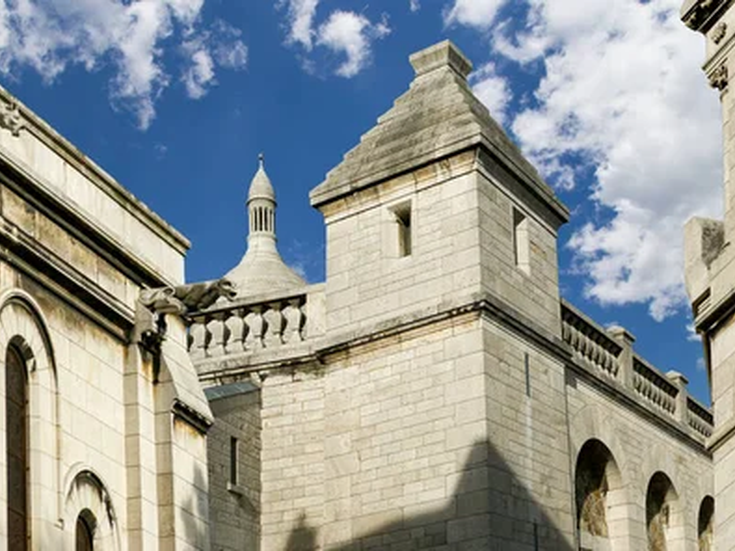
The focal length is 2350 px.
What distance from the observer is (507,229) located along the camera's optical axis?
3155 centimetres

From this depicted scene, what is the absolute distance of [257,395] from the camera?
105 feet

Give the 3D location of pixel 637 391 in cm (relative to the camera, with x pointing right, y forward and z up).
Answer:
(407, 3550, -175)

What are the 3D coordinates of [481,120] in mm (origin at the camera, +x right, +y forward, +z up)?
(1530, 31696, 2096)

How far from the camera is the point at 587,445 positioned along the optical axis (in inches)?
1308

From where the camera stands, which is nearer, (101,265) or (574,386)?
(101,265)

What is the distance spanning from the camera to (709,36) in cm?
2507

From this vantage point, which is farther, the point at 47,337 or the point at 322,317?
the point at 322,317

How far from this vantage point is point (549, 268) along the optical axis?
1287 inches

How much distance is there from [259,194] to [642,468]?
1648 inches

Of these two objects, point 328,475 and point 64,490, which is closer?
point 64,490

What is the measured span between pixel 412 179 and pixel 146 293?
20.5 ft

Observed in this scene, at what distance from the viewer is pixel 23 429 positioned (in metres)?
23.3

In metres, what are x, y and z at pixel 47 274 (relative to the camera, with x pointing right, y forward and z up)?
(-3.29, 24.07, 0.01)

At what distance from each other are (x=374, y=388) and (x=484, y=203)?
2827 millimetres

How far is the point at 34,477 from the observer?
910 inches

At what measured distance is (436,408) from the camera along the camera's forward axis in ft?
99.1

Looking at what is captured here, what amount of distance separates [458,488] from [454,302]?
2.43 meters

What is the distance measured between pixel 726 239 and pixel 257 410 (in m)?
9.75

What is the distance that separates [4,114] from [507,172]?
1125 cm

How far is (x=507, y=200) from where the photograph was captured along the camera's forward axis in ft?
104
